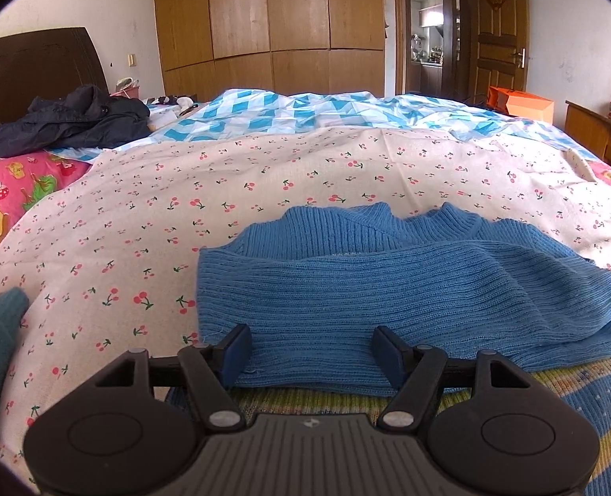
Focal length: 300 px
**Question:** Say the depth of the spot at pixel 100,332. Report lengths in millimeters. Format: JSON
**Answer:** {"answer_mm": 168}

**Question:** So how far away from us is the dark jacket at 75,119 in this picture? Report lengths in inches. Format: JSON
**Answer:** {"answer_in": 18.6}

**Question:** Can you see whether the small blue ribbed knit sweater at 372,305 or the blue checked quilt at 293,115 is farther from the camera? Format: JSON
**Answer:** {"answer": "blue checked quilt"}

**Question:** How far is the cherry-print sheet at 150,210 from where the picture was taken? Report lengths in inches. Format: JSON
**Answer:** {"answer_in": 11.9}

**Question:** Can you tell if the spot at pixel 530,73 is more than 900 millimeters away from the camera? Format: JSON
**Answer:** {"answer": true}

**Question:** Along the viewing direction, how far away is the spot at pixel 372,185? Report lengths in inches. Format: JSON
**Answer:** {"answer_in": 13.1}

